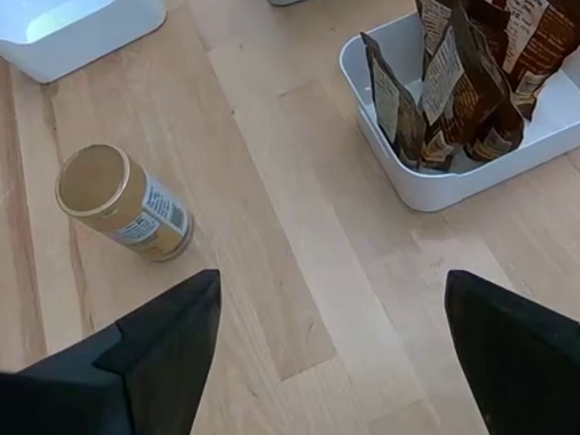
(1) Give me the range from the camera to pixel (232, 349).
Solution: ~34.4 cm
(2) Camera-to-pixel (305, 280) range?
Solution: ~35.3 cm
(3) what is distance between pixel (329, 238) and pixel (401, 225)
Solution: ~6.0 cm
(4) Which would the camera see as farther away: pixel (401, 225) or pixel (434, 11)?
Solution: pixel (401, 225)
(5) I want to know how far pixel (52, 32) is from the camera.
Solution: ~45.4 cm
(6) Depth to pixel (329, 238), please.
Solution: ~36.2 cm
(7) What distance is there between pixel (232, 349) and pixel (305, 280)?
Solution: ~8.0 cm
